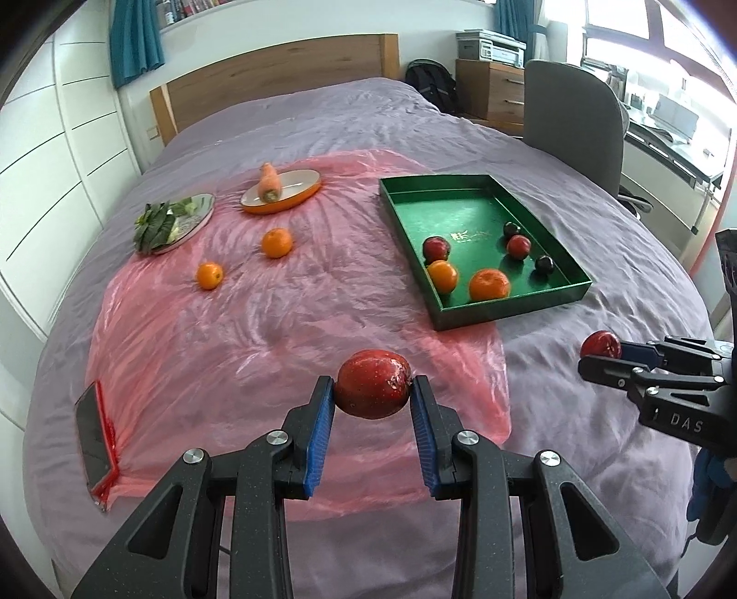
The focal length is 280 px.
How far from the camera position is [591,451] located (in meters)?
0.173

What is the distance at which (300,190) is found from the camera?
1.668ft

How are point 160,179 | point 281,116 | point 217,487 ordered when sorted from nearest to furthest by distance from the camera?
point 217,487 < point 160,179 < point 281,116

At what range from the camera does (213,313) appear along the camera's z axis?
318 mm

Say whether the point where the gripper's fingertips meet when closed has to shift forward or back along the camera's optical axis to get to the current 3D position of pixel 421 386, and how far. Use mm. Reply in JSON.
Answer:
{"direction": "back", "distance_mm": 23}

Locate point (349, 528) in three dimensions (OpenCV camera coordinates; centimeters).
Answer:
(-1.5, 16.5, 16.8)

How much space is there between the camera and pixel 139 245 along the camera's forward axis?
41.1 cm

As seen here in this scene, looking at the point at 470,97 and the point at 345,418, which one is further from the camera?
the point at 470,97

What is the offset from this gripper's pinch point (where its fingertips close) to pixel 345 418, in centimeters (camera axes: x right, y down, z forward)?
(-2.0, 5.5, 9.5)

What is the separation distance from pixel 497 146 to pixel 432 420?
0.847m

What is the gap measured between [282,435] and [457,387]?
0.183 m

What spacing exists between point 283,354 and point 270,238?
7.21 inches

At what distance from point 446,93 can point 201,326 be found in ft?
6.124

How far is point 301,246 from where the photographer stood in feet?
1.283

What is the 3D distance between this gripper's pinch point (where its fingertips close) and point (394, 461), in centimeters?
10.2

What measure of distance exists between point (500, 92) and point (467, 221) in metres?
1.626

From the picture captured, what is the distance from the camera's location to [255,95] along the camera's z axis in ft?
3.959

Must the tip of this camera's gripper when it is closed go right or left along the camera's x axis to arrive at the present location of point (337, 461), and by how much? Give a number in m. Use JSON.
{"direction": "left", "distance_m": 0.026}

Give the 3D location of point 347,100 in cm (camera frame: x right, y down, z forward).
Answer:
(-10.8, -101.4, 108.1)

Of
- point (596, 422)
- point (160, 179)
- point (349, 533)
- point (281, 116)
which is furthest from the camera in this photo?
point (281, 116)

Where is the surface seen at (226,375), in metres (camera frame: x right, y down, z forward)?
(-0.146, 0.065, 0.259)

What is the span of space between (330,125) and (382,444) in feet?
3.445

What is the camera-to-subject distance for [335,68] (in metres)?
1.221

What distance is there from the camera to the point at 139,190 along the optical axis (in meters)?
0.740

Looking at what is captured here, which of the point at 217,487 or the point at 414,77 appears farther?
the point at 414,77

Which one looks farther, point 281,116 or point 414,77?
point 414,77

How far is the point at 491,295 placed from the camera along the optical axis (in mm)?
272
